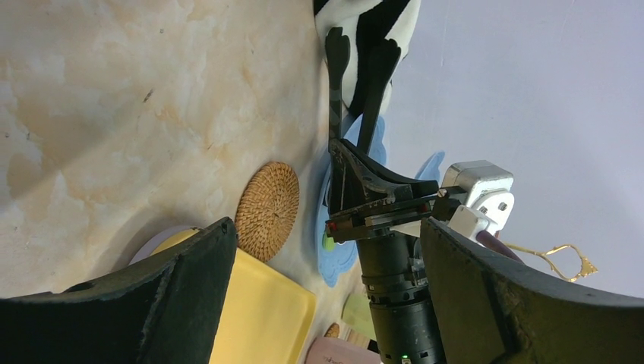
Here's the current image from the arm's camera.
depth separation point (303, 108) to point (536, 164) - 26.7cm
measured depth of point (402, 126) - 65.0cm
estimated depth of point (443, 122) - 60.9cm
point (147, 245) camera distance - 18.0cm
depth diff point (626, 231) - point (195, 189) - 39.5cm
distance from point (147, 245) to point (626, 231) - 79.4cm
